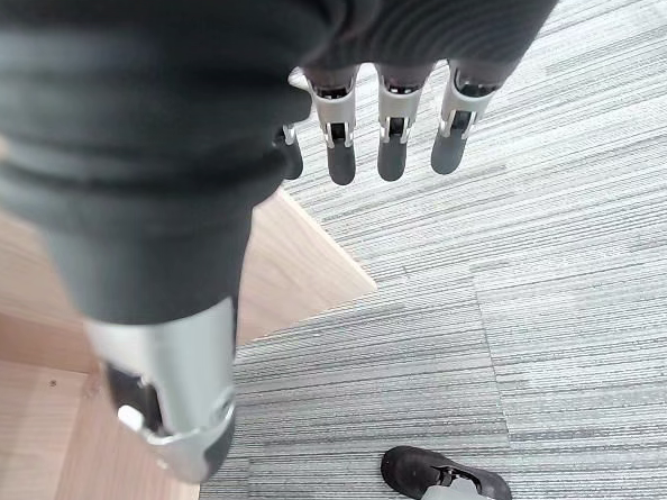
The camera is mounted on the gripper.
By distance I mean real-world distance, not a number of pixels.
Distance (the spot at (265, 463), the spot at (256, 63))	0.691 m
line length the spot at (90, 438) to the spot at (473, 332)	0.624 m
the spot at (473, 332) camera range	0.581 m
estimated depth of the spot at (90, 438)	0.514 m
sensor-to-spot at (256, 63) distance	0.052 m
closer: the spot at (603, 433) or the spot at (265, 463)	the spot at (603, 433)
lens-to-spot at (433, 342) distance	0.594 m
viewer distance to the spot at (458, 387)	0.550 m
